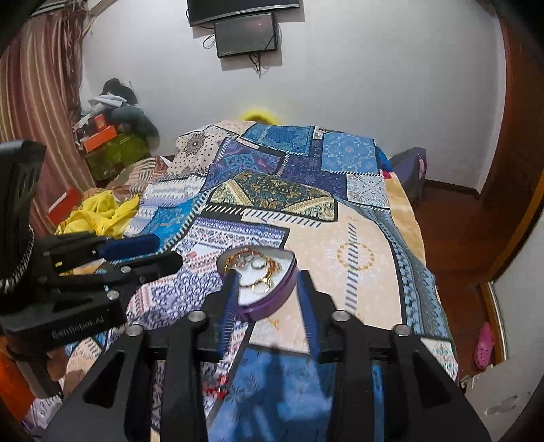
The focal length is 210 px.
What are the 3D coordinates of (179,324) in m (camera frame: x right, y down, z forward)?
(-0.033, 0.038, 0.069)

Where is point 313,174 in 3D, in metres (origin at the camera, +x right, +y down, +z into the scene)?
(0.151, -0.157, 0.625)

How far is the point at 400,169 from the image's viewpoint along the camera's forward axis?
1.131 metres

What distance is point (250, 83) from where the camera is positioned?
46.55 inches

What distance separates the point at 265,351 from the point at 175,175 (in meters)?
0.610

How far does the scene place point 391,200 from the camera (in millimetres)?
515

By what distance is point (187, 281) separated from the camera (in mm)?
275

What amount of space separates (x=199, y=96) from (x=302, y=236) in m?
1.468

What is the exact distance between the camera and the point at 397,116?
3.610 feet

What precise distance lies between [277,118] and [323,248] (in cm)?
129.8

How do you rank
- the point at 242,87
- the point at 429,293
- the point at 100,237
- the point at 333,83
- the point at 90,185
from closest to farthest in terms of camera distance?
the point at 100,237, the point at 429,293, the point at 333,83, the point at 242,87, the point at 90,185

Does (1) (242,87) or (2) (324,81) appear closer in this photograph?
(2) (324,81)

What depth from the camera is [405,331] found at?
0.061 metres

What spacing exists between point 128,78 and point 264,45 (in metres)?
1.203

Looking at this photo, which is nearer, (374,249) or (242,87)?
(374,249)

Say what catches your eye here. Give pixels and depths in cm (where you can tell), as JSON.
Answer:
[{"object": "jewelry", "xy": [258, 272], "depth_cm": 25.4}, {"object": "wall screen", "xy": [246, 30]}]

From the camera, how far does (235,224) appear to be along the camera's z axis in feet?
1.157

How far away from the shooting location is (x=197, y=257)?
30.9 centimetres
